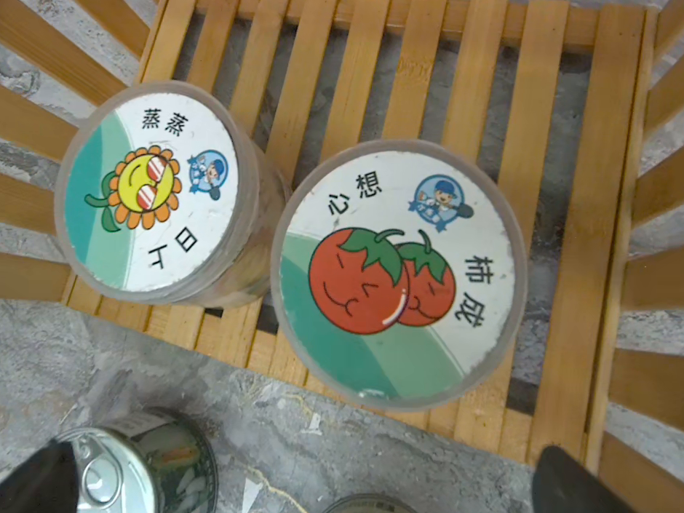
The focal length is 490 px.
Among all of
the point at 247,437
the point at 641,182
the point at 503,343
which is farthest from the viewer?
the point at 247,437

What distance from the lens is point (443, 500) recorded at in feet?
0.84

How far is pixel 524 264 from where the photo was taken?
15.7 centimetres

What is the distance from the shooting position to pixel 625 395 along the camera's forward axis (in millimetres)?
213

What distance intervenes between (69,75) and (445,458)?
0.27 m

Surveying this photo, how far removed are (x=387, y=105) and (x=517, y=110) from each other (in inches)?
2.85

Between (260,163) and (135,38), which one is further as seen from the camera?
(135,38)

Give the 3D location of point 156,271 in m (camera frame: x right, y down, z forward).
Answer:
(-0.070, 0.005, 0.178)

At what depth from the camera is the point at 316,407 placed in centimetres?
27.3

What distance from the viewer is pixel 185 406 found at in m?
0.28

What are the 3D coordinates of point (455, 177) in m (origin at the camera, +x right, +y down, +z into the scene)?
(0.037, -0.025, 0.163)

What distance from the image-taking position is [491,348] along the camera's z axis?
15.5 cm

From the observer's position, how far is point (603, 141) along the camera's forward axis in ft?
0.79

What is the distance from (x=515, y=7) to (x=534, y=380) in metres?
0.18

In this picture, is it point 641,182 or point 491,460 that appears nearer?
point 641,182

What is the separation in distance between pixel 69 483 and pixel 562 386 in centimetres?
20.4

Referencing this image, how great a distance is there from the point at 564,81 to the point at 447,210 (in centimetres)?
15.4

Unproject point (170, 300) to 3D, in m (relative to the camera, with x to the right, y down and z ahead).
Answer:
(-0.067, 0.015, 0.186)

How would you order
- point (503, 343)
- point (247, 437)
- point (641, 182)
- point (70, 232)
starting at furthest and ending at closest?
point (247, 437), point (641, 182), point (70, 232), point (503, 343)

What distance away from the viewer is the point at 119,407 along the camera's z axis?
11.50 inches

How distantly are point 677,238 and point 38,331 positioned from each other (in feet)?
1.20

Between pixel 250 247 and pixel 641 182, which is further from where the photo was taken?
pixel 641 182

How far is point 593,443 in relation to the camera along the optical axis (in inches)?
8.95
